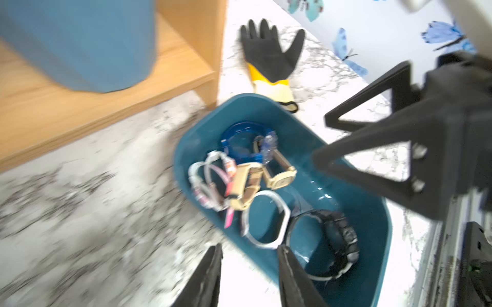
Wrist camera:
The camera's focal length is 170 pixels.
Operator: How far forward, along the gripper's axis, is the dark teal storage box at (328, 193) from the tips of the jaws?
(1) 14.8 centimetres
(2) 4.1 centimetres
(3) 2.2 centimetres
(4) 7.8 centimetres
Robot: 1
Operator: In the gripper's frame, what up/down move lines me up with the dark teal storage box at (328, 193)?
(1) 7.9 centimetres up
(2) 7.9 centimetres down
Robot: 2
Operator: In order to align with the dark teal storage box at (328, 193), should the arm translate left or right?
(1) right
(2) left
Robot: 1
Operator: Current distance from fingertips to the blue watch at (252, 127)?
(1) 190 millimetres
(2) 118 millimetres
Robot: 1
